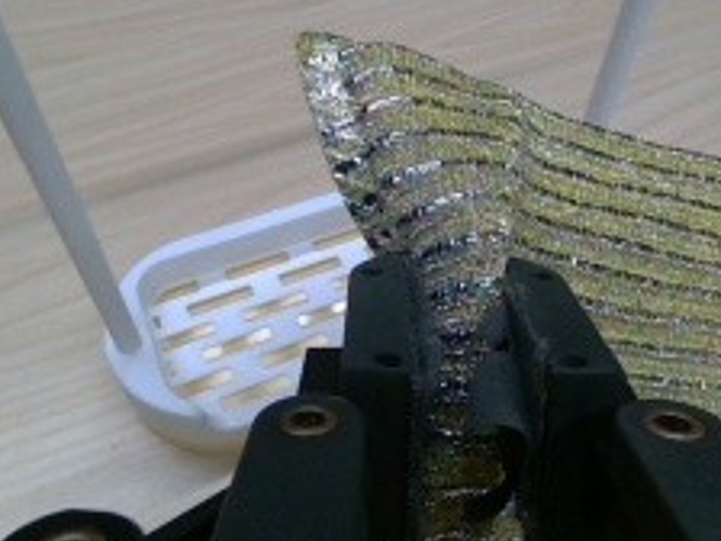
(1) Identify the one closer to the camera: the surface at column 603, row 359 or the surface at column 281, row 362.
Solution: It's the surface at column 603, row 359.
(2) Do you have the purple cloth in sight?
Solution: no
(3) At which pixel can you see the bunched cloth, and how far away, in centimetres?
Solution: column 658, row 233, 13 centimeters
